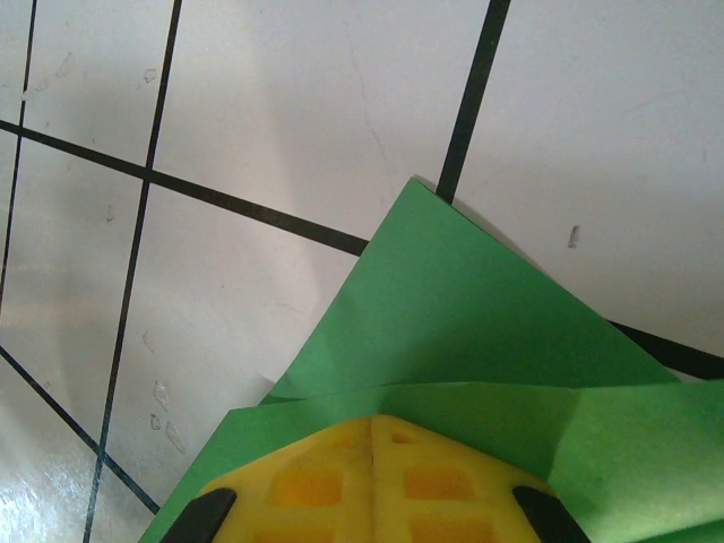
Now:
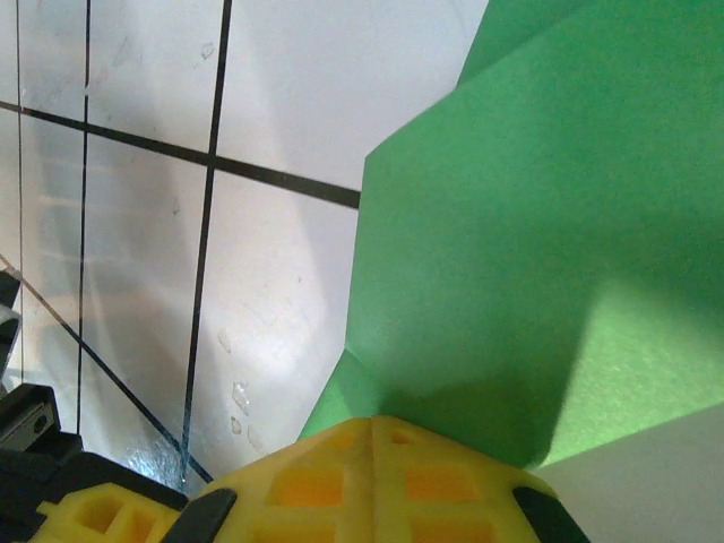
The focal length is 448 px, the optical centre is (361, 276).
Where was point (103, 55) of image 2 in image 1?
[44, 65]
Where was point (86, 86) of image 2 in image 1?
[24, 92]
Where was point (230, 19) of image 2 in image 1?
[173, 51]
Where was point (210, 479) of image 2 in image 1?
[129, 477]
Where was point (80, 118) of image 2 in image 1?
[16, 121]
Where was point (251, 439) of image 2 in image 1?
[169, 434]
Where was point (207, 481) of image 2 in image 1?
[123, 479]
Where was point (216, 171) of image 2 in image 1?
[151, 184]
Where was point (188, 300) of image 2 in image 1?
[115, 306]
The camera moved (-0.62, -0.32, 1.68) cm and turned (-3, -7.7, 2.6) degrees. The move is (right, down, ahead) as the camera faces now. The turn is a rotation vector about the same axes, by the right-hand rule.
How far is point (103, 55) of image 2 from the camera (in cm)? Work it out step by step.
Match in image 1: (44, 65)
Lens distortion: small
Corrected for the turn = (44, 65) rotated by (3, 7.7, -2.6) degrees = (112, 67)
Disparity in y = 67 − 55 = 12 px
Pixels from centre = 67 − 276 = -209 px
Depth = (focal length × move down − pixels from centre × move ahead) ÷ disparity = (448 × (-0.32) − (-209) × 1.68) ÷ 12 = (-143.36 − (-351.12)) ÷ 12 = 207.76 ÷ 12 = 17.3 cm
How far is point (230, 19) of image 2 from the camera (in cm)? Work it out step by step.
Match in image 1: (173, 51)
Lens distortion: small
Corrected for the turn = (173, 51) rotated by (3, 7.7, -2.6) degrees = (226, 40)
Disparity in y = 40 − 19 = 21 px
Pixels from centre = 40 − 276 = -236 px
Depth = (focal length × move down − pixels from centre × move ahead) ÷ disparity = (448 × (-0.32) − (-236) × 1.68) ÷ 21 = (-143.36 − (-396.48)) ÷ 21 = 253.12 ÷ 21 = 12.1 cm
